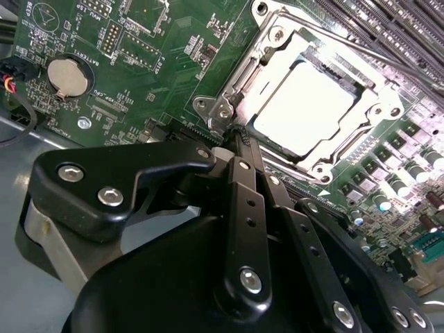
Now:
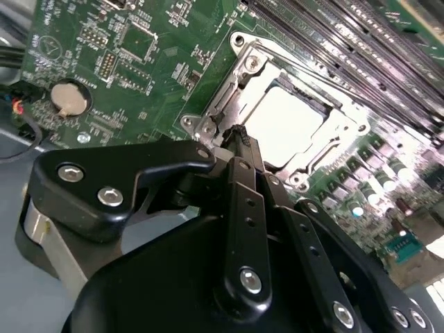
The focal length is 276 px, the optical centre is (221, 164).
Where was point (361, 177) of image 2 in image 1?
[391, 168]
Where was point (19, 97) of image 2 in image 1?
[10, 73]
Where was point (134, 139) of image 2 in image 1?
[141, 125]
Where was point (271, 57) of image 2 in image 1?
[299, 28]
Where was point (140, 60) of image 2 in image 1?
[149, 31]
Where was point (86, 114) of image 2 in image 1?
[87, 95]
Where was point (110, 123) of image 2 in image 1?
[114, 106]
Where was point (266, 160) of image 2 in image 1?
[287, 148]
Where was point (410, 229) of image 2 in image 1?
[440, 226]
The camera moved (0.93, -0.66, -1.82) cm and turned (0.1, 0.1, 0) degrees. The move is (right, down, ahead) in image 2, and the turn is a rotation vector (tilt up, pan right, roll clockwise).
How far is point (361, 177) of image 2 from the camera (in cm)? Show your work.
Same point in image 1: (391, 168)
Lens distortion: small
With the camera's turn undone = (391, 168) rotated by (-0.1, -0.1, 0) degrees = (390, 168)
Disparity in x = 390 - 361 = 29 px
Pixels from centre = 390 - 221 = 169 px
Depth = (focal length * move right - pixels from centre * move ahead) / disparity = (276 * 0.93 - 169 * (-1.82)) / 29 = (256.68 - (-307.58)) / 29 = 564.26 / 29 = 19.5 cm
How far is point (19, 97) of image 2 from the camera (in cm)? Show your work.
Same point in image 1: (10, 73)
Lens distortion: small
With the camera's turn undone = (10, 73) rotated by (-0.1, -0.1, 0) degrees = (9, 73)
Disparity in y = 73 - 97 = -24 px
Pixels from centre = 73 - 164 = -91 px
Depth = (focal length * move down - pixels from centre * move ahead) / disparity = (276 * (-0.66) - (-91) * (-1.82)) / (-24) = (-182.16 - 165.62) / (-24) = -347.78 / (-24) = 14.5 cm
